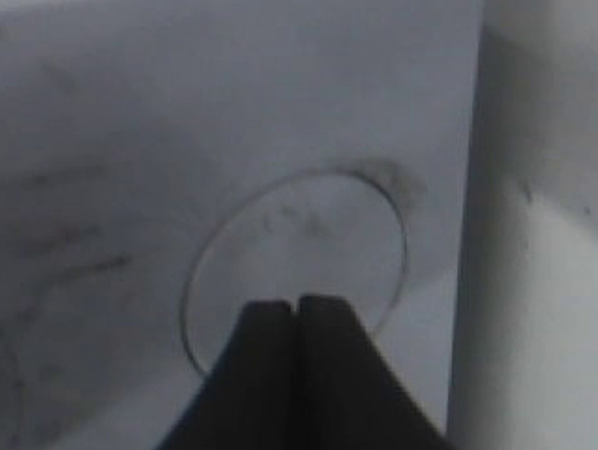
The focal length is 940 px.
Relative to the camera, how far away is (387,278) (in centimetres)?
14.1

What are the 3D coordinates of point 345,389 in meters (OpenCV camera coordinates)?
(0.005, 0.016, 0.095)

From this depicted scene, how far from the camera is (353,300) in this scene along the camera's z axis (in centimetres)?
13.9

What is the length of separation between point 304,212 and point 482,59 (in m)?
0.051

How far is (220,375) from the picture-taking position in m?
0.097

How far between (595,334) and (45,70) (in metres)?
0.095

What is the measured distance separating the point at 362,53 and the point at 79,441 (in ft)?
0.207

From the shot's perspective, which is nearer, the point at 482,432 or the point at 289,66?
the point at 289,66

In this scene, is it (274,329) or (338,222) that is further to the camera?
(338,222)

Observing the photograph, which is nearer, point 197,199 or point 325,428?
point 325,428

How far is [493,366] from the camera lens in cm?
17.9

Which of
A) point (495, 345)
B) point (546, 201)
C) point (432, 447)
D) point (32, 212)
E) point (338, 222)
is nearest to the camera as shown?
point (432, 447)

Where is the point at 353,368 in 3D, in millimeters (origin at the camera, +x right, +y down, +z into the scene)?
(6, 15, 99)

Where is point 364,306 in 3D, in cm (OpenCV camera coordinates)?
(1.0, 1.2, 14.1)

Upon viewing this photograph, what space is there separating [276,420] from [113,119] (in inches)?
1.54

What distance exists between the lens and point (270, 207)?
0.124 metres

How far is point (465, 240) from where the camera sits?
0.177 metres

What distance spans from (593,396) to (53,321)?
88 mm

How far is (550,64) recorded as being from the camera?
0.469 feet

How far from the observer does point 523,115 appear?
0.152 meters

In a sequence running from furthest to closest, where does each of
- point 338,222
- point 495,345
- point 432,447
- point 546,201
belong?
1. point 495,345
2. point 546,201
3. point 338,222
4. point 432,447

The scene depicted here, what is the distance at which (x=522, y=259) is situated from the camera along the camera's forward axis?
16.2 centimetres
